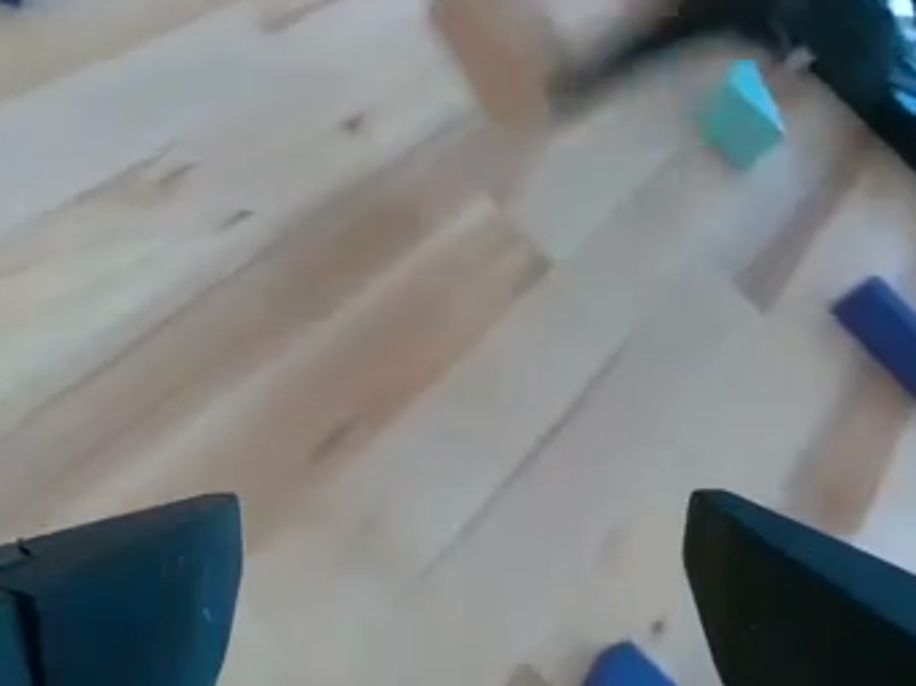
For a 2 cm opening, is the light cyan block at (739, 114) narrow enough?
nope
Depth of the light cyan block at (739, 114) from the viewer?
~0.462 m
